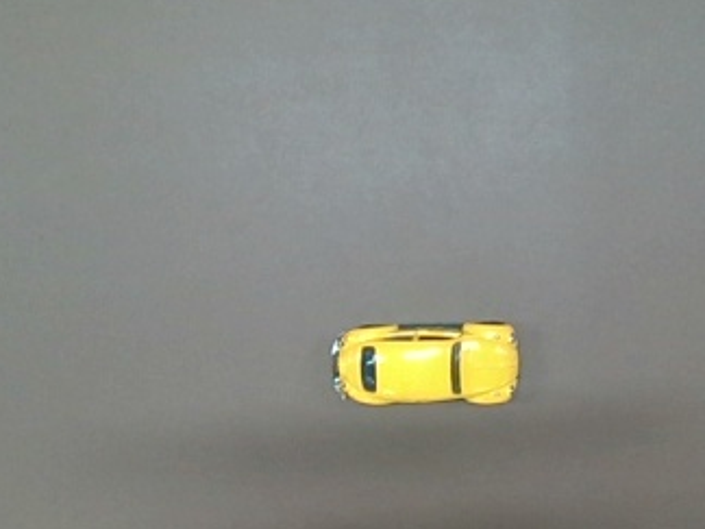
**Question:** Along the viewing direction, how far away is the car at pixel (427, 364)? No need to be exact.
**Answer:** roughly 47 cm

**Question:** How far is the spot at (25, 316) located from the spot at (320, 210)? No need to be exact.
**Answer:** roughly 19 cm

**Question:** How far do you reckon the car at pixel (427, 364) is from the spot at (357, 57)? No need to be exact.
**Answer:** roughly 18 cm

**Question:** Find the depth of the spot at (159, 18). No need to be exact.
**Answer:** roughly 52 cm

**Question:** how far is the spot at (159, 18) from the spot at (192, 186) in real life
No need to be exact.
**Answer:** roughly 10 cm

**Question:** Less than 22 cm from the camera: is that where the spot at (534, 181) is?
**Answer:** nope

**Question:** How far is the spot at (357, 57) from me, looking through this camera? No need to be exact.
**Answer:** roughly 51 cm

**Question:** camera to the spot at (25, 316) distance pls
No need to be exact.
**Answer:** roughly 53 cm

